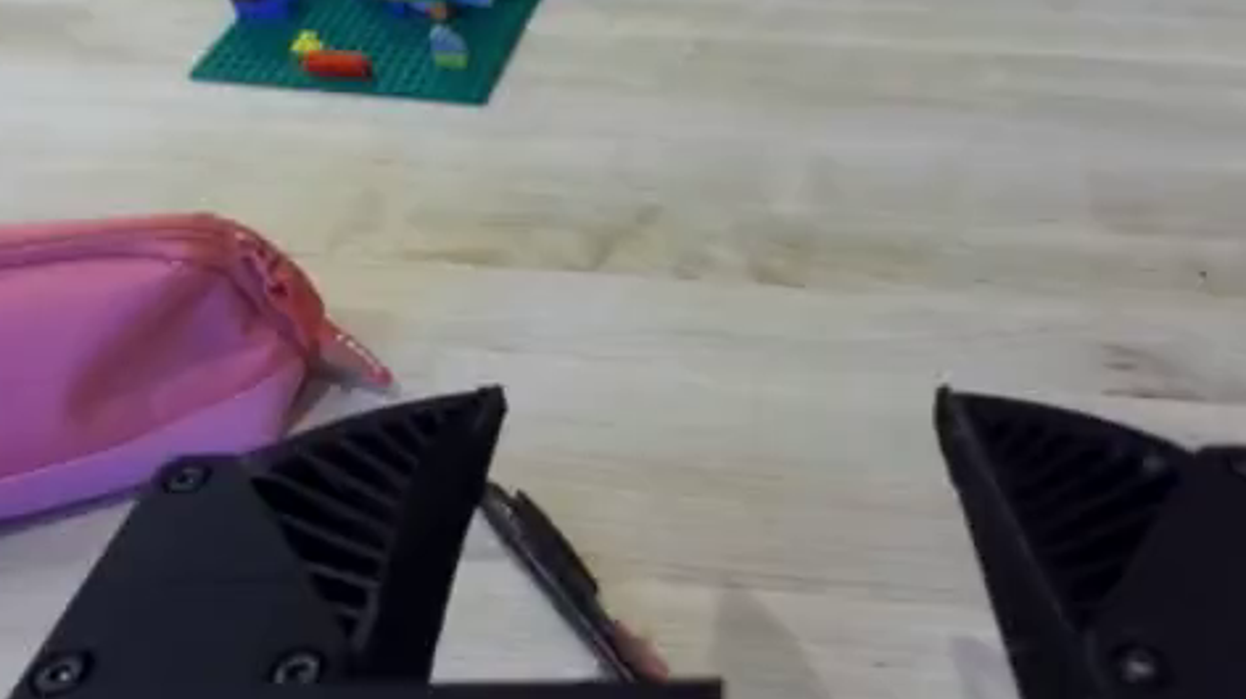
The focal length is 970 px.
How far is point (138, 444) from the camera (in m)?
0.324
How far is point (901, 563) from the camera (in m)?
0.321
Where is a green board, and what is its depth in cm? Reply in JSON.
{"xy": [357, 22], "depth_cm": 53.3}
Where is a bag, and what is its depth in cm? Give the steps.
Location: (80, 349)
Endpoints: (66, 223), (127, 485)
Apparent size = √((127 − 66)² + (485 − 223)²) = 269 px
Actual size ≈ 9.2 cm
Depth = focal length × actual size / apparent size = 970 × 9.2 / 269 = 33.2 cm
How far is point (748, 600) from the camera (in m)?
0.314
